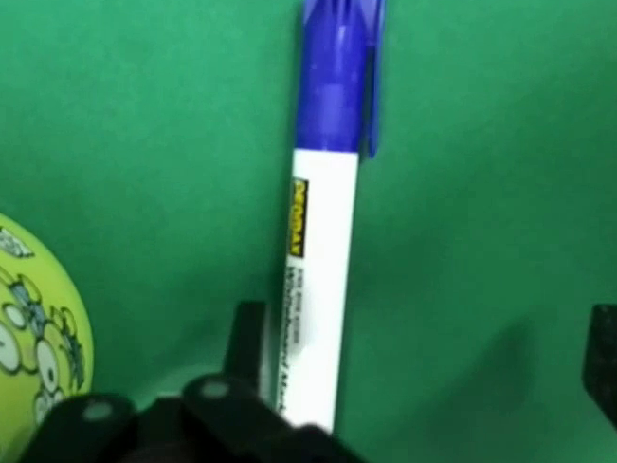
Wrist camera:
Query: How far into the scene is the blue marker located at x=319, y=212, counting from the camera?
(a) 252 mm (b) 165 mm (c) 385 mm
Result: (b) 165 mm
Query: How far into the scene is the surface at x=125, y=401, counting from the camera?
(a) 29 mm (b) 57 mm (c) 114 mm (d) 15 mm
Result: (c) 114 mm
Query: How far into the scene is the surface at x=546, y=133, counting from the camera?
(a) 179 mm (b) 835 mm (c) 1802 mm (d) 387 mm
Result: (a) 179 mm
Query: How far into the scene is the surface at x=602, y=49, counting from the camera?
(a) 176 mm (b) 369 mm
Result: (a) 176 mm
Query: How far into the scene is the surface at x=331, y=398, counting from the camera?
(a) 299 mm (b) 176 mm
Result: (b) 176 mm
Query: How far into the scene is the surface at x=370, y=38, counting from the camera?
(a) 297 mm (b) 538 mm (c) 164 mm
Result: (c) 164 mm
